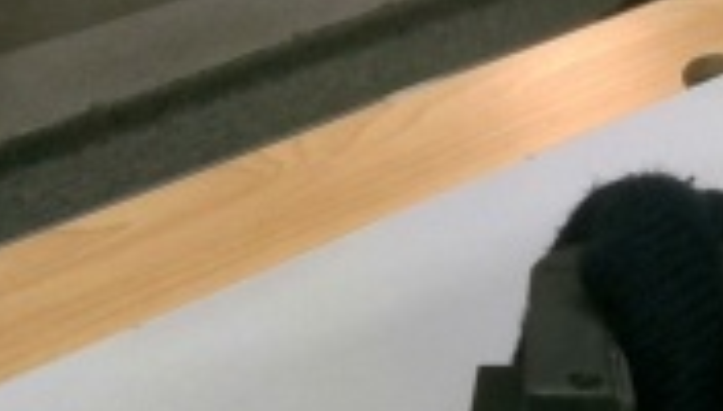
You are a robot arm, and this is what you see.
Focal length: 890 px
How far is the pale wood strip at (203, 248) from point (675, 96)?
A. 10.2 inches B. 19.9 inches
A
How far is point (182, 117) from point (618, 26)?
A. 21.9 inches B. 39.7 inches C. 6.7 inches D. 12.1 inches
B
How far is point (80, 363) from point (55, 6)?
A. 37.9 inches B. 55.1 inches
B
